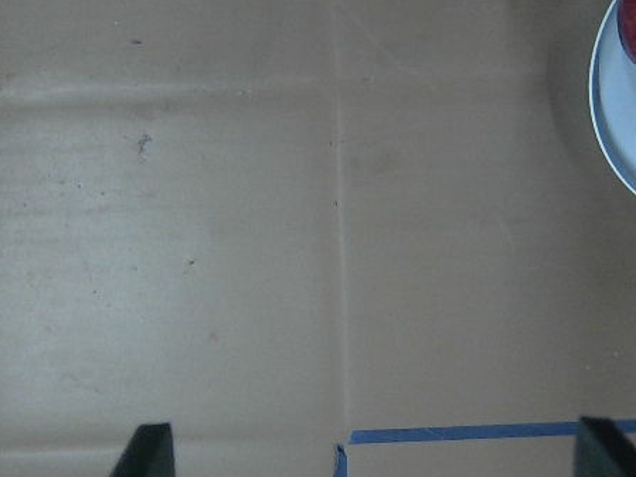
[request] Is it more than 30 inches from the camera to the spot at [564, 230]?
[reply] Nope
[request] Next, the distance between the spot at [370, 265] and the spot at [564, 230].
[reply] 5.0 inches
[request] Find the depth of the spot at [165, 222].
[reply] 16.5 inches
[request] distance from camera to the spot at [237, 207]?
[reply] 16.4 inches
